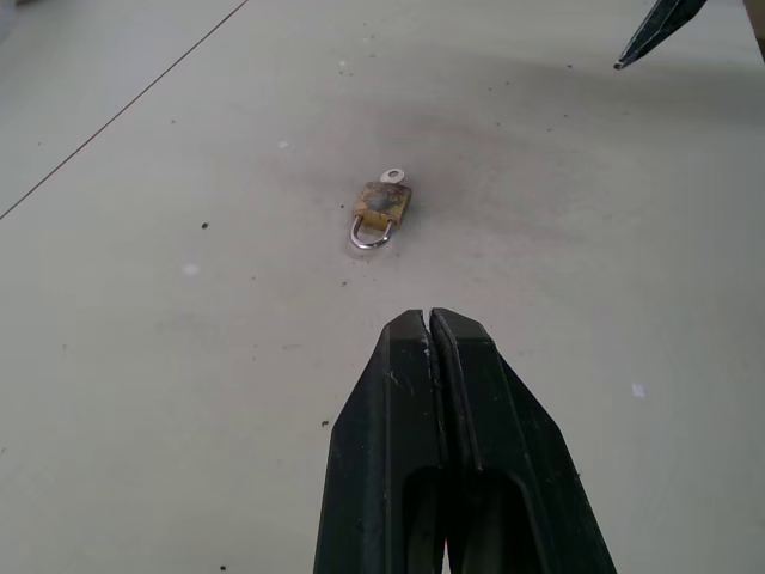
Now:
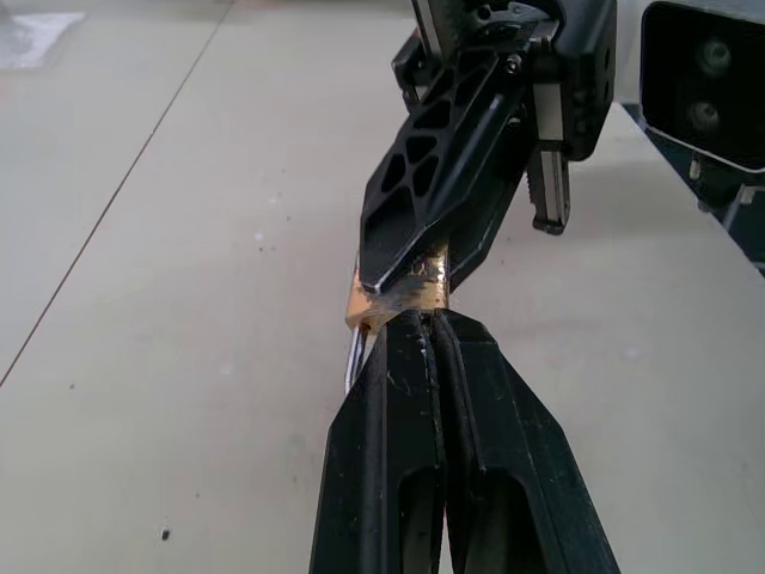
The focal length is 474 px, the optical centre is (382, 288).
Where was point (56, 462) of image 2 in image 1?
[146, 166]
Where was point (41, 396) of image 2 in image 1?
[147, 126]
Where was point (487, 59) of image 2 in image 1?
out of view
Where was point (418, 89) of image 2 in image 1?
out of view
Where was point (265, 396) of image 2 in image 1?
[306, 167]
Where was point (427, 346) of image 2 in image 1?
on the gripper
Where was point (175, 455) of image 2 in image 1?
[227, 183]
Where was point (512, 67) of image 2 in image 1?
out of view
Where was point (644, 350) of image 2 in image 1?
[645, 227]
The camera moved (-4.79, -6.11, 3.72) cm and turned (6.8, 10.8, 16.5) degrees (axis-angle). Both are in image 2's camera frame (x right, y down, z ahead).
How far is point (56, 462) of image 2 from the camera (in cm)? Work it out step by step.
Match in image 1: (146, 166)
Lens distortion: small
Without the rotation = (146, 166) rotated by (-6.8, -10.8, -16.5) degrees = (7, 305)
Parallax in y = 305 − 462 = -157 px
Pixels from centre = 305 − 288 = 17 px
Depth = (focal length × move down − pixels from centre × move ahead) ÷ parallax = (474 × (-6.11) − 17 × 3.72) ÷ (-157) = (-2896.14 − 63.24) ÷ (-157) = -2959.38 ÷ (-157) = 18.8 cm
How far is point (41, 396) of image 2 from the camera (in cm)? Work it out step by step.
Match in image 1: (147, 126)
Lens distortion: small
Without the rotation = (147, 126) rotated by (-6.8, -10.8, -16.5) degrees = (-2, 263)
Parallax in y = 263 − 396 = -133 px
Pixels from centre = 263 − 288 = -25 px
Depth = (focal length × move down − pixels from centre × move ahead) ÷ parallax = (474 × (-6.11) − (-25) × 3.72) ÷ (-133) = (-2896.14 − (-93)) ÷ (-133) = -2803.14 ÷ (-133) = 21.1 cm
